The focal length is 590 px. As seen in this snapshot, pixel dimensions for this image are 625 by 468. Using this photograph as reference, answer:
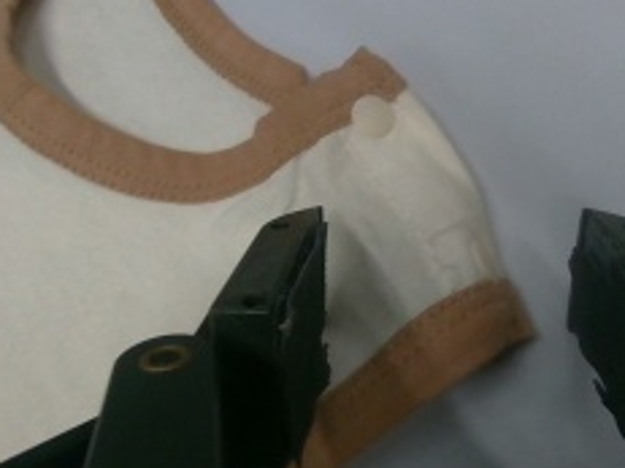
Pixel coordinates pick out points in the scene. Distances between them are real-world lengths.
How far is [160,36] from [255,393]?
10.7 cm

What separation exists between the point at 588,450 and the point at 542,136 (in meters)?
0.062

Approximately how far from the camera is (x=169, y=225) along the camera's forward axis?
0.124 meters

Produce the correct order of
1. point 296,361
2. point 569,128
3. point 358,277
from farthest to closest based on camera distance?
point 569,128 > point 358,277 > point 296,361

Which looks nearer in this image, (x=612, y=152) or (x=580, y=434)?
(x=580, y=434)

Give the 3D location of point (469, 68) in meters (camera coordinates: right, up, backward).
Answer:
(0.036, 0.037, -0.129)

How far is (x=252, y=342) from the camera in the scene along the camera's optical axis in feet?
0.227

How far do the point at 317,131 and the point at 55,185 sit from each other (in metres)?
0.059

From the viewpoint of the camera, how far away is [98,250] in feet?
0.409

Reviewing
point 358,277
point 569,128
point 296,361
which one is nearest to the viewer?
point 296,361

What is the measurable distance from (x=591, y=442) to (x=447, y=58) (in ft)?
0.282

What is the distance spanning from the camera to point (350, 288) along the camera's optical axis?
9.5 cm

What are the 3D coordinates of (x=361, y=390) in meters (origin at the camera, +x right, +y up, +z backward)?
(0.008, -0.026, -0.098)

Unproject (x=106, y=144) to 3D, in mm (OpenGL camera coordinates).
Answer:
(-44, 20, -135)

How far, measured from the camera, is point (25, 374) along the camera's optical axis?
0.115 meters

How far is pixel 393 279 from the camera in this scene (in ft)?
0.337

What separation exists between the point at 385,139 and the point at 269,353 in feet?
0.199

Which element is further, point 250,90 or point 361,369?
point 250,90

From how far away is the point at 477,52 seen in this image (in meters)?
0.131

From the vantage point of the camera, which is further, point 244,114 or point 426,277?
point 244,114

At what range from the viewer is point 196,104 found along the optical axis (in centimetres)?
13.7

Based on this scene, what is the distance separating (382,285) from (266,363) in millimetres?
34

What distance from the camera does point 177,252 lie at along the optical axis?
12.1 cm
